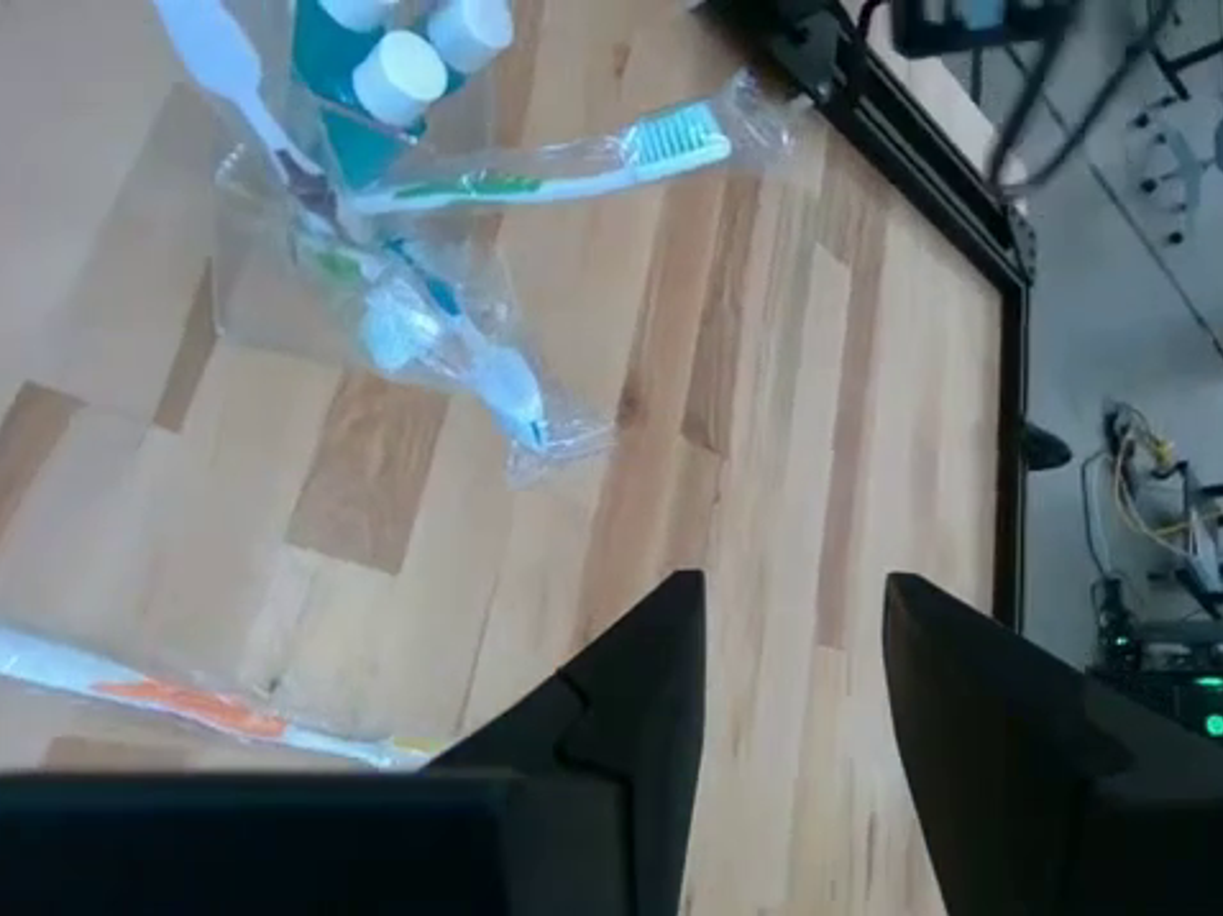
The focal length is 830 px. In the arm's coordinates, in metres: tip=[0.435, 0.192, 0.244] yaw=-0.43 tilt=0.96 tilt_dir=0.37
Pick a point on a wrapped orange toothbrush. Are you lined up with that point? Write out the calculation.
Wrapped orange toothbrush: at (129, 689)
Where the gripper would land, going straight down: (226, 654)
Offset right in the image ≈ -0.027 m
Offset up in the image ≈ -0.011 m
Image right, in the arm's axes = (cos(yaw), sin(yaw)) = (cos(-0.43), sin(-0.43)) = (0.909, -0.417)
Image up, in the arm's axes = (-sin(yaw), cos(yaw)) = (0.417, 0.909)
Move = offset right · image right + offset up · image up = -0.027 · (0.909, -0.417) + (-0.011) · (0.417, 0.909) = (-0.029, 0.001) m
New position = tip + move = (0.435, 0.192) + (-0.029, 0.001) = (0.406, 0.193) m
Length of the move = √((-0.029)² + 0.001²) = 0.029 m
Lined up (within 0.02 m)? 0.029 ≥ 0.02, so no
